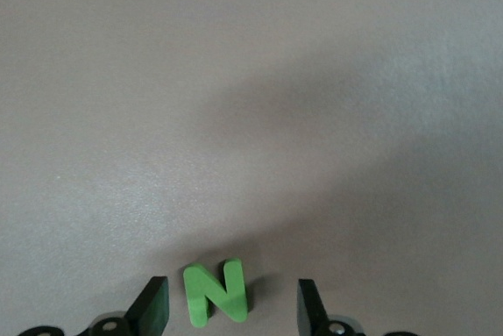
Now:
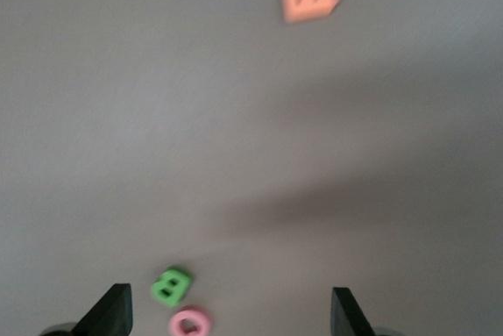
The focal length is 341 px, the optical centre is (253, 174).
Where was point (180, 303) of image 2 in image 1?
out of view
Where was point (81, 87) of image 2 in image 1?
out of view
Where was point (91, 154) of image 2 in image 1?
out of view
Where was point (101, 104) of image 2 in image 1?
out of view
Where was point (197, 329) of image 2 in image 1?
out of view
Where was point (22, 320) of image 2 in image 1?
out of view
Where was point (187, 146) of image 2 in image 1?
out of view
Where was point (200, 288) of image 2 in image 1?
out of view
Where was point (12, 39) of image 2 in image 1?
out of view
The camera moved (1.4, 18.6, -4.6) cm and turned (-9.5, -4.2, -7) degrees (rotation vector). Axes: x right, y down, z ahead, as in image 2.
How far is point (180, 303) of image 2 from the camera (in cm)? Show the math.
In image 1: out of view, so can't triangulate
Estimated depth ≈ 29.6 cm
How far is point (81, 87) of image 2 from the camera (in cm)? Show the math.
In image 1: out of view, so can't triangulate
Estimated depth ≈ 26.3 cm
